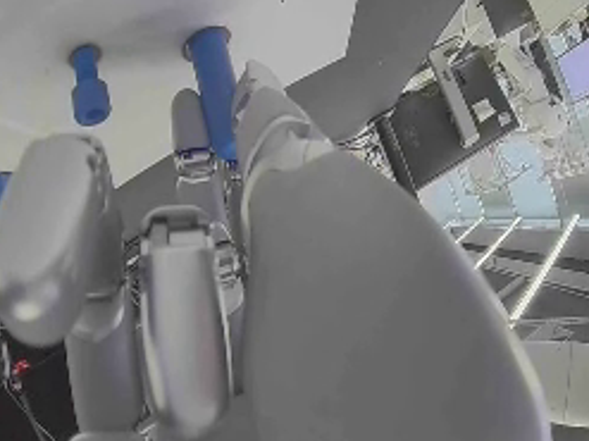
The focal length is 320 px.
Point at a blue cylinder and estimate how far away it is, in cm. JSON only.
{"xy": [91, 94], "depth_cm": 8.8}
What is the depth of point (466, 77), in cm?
137.0
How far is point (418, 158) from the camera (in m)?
1.352
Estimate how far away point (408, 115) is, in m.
1.386
